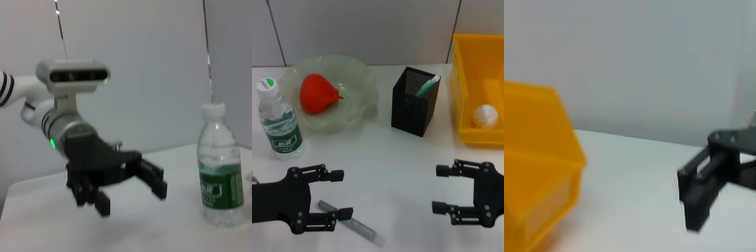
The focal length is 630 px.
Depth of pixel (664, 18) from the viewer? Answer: 82.3 centimetres
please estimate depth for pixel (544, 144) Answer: 54.4 centimetres
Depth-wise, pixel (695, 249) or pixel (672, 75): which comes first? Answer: pixel (695, 249)
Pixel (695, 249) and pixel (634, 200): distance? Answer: 10.5 centimetres
